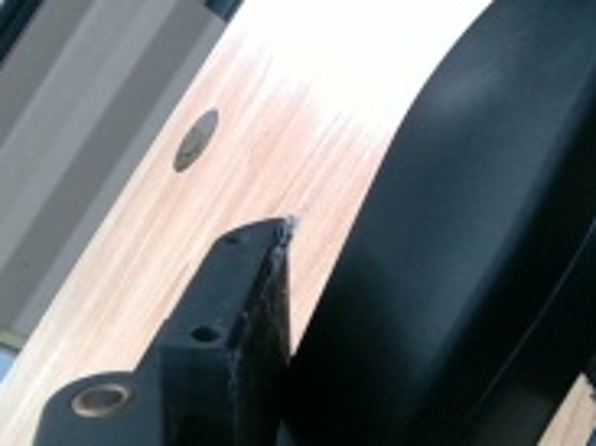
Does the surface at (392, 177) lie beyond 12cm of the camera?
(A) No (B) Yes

A

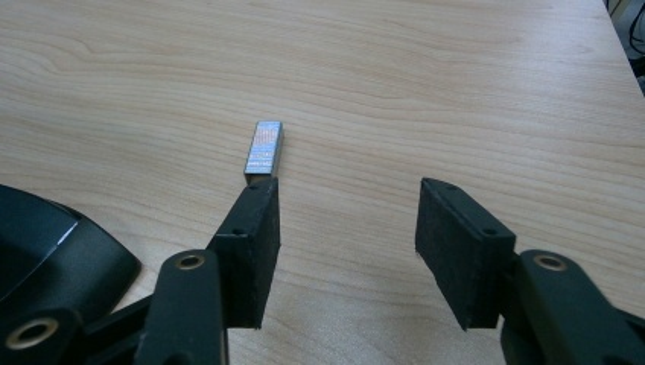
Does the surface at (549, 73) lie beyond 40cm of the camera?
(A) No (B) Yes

A

